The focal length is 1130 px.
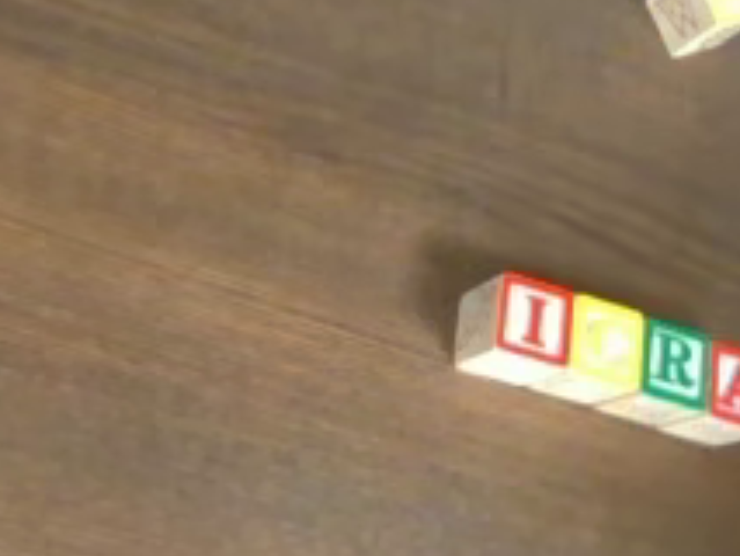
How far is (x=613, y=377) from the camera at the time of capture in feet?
1.37

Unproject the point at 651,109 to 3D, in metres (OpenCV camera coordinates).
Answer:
(0.119, -0.071, 0.498)

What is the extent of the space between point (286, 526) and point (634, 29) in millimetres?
273

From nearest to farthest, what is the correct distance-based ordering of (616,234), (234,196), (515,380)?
(234,196), (515,380), (616,234)

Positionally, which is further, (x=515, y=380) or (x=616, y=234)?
(x=616, y=234)

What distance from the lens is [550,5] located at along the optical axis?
1.609 feet

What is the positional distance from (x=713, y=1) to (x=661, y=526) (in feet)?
0.72

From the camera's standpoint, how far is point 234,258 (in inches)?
15.39

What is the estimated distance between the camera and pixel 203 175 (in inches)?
15.54

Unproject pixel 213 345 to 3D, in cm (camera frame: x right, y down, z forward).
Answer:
(-5.3, 2.3, 37.9)

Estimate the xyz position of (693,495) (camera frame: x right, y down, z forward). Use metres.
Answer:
(0.125, 0.085, 0.447)

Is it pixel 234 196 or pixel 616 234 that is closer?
pixel 234 196

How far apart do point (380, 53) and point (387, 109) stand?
0.02 metres

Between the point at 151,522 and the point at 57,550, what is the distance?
0.102ft

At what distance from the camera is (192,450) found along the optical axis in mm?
366

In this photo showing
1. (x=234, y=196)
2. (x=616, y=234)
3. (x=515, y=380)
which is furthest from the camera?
(x=616, y=234)

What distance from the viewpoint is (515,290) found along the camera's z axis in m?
0.41

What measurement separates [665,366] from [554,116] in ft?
0.37

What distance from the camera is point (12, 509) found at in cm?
33.7

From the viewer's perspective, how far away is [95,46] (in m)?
0.39

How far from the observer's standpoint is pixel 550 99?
1.558 feet

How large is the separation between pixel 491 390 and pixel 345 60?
13.6 cm
